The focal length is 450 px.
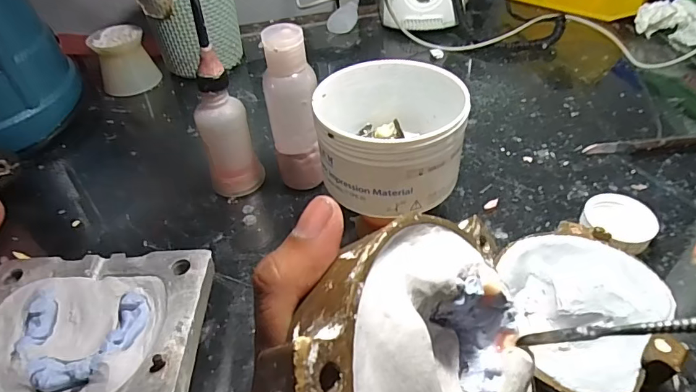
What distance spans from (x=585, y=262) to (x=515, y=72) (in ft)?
0.93

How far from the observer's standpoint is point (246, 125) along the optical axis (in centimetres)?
34.1

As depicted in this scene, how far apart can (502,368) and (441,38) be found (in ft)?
1.59

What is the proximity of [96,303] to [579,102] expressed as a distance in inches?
17.43

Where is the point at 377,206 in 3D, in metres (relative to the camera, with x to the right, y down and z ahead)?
(0.018, 0.006, 0.268)

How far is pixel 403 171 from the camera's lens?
249 millimetres

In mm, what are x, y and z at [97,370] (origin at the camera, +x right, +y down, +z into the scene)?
(-120, 83, 215)

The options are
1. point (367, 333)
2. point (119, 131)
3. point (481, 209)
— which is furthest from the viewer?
point (119, 131)

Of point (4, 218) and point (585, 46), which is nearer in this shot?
point (4, 218)

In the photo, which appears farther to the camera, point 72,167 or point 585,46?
point 585,46

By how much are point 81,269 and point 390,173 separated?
0.621 ft

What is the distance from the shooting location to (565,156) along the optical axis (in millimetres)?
384

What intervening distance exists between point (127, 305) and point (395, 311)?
7.48 inches

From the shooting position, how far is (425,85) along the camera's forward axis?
0.986ft

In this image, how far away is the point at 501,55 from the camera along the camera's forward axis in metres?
0.52

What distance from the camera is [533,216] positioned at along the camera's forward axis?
0.34 metres

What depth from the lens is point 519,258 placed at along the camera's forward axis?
27.0 cm

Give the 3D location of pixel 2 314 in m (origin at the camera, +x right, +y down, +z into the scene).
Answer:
(-0.189, 0.065, 0.246)

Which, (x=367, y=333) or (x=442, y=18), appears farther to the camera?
(x=442, y=18)

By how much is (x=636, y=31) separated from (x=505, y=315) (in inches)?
20.87

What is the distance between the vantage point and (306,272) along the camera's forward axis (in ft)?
0.44

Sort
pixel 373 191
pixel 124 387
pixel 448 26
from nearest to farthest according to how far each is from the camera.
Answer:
pixel 124 387
pixel 373 191
pixel 448 26

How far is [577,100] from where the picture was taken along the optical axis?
447 millimetres
